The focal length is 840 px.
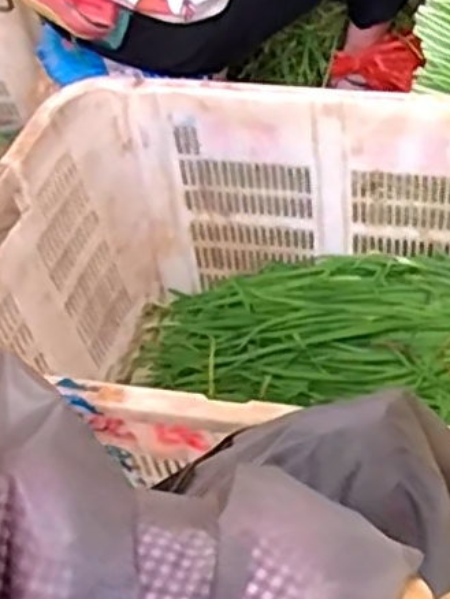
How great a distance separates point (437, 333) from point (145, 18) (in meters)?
0.57

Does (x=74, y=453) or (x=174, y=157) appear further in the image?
(x=174, y=157)

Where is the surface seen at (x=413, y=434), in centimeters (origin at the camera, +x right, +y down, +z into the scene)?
(11.3, 8.0, 49.4)

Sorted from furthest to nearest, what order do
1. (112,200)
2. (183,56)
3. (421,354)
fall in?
(183,56), (112,200), (421,354)

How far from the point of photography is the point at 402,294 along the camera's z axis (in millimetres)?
1066

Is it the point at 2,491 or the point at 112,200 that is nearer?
the point at 2,491

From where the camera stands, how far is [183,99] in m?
1.02

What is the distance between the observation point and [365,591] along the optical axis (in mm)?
302

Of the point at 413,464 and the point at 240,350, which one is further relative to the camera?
the point at 240,350

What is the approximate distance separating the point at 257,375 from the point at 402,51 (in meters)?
0.65

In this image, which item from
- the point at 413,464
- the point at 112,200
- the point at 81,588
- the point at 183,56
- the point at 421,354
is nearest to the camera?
the point at 81,588

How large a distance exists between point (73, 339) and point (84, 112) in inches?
11.30

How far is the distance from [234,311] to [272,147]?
253 mm

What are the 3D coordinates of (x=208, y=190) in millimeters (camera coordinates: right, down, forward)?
(-20, -144, 1117)

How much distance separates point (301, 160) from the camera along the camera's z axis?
1.05 m

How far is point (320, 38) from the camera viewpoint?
4.602 feet

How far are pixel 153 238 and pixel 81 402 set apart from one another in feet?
1.69

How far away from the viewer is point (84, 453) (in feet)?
1.20

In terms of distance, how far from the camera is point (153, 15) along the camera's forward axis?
110.2 cm

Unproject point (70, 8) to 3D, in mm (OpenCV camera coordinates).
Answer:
(-203, -386, 1134)

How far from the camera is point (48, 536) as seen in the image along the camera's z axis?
34.4cm

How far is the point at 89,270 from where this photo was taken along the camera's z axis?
113.6cm

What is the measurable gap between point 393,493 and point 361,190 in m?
0.64
